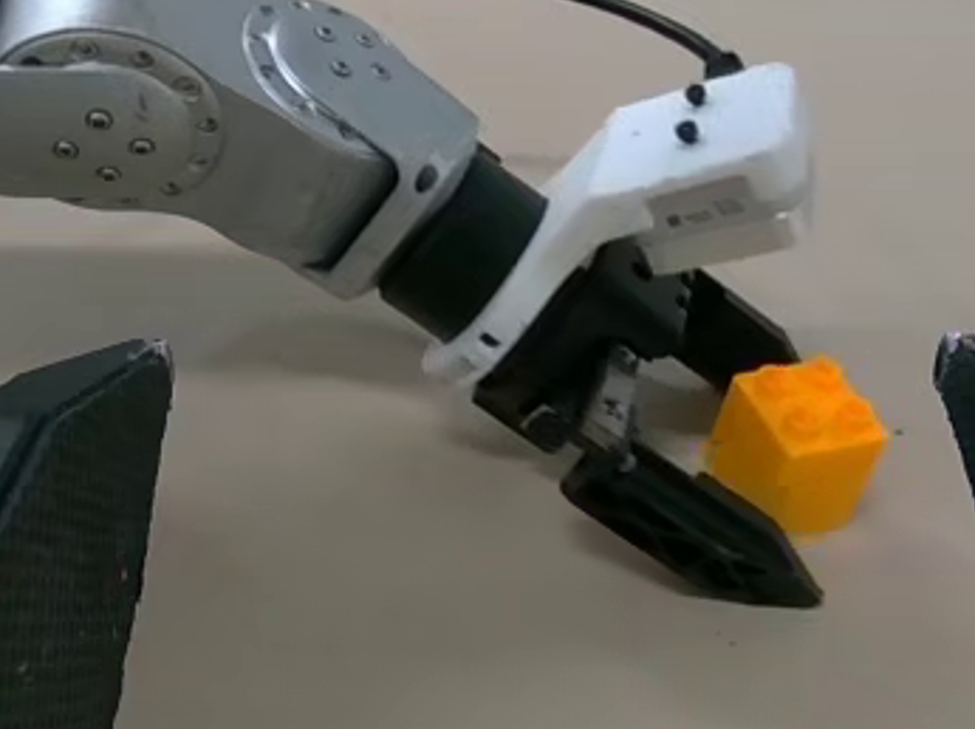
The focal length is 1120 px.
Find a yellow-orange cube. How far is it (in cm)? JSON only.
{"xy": [798, 442], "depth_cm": 28.2}
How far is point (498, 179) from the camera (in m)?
0.284
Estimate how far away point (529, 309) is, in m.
0.274
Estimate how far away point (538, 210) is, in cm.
28.4
